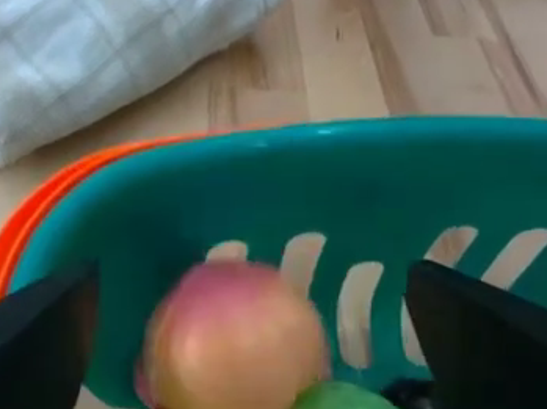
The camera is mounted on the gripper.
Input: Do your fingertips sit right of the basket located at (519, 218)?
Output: No.
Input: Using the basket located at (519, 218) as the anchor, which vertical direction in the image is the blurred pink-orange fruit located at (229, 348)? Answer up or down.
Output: Down.
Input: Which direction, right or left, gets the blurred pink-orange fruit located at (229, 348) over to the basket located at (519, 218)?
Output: Right.
